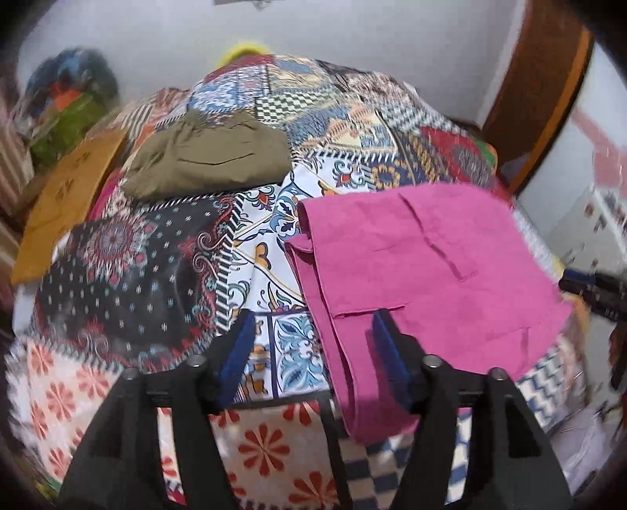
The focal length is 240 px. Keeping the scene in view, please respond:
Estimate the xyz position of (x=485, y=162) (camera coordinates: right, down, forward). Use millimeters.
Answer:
(373, -197, 398)

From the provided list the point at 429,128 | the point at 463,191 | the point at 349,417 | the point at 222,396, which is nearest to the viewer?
the point at 222,396

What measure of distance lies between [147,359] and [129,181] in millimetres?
267

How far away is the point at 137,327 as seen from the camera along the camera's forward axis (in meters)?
0.17

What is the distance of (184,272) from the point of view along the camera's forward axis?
209mm

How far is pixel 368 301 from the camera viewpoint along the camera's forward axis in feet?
0.51

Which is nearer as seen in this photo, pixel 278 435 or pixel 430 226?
pixel 278 435

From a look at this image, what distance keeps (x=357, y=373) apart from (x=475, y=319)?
0.09m

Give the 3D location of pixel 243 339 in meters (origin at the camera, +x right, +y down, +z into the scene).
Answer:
(-0.030, 0.037, 0.095)

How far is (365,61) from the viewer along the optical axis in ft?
4.03

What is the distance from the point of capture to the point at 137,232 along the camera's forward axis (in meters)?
0.21

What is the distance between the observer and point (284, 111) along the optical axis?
492mm

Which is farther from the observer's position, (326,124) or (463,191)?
(326,124)

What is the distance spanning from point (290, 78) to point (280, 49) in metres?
0.95

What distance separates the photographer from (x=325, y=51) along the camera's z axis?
113.1cm

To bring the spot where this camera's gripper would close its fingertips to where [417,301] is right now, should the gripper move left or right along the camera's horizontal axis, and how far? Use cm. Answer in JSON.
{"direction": "right", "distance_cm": 7.1}

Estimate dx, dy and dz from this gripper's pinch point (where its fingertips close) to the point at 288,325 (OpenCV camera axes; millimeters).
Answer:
(-20, 21, 47)

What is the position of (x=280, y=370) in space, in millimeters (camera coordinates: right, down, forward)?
(-23, 80, 150)

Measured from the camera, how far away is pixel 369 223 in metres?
0.20

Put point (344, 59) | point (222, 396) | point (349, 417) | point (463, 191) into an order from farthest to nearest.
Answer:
1. point (344, 59)
2. point (463, 191)
3. point (349, 417)
4. point (222, 396)

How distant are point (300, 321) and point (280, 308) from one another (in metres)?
0.02

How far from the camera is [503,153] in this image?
149.7 centimetres

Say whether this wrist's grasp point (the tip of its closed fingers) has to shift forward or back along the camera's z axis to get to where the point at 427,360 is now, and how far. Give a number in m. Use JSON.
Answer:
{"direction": "back", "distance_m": 0.059}

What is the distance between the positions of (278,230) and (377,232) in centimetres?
9.5

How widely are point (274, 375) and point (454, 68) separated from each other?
2255mm

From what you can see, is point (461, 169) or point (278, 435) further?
point (461, 169)

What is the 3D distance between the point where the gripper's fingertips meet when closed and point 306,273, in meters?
0.06
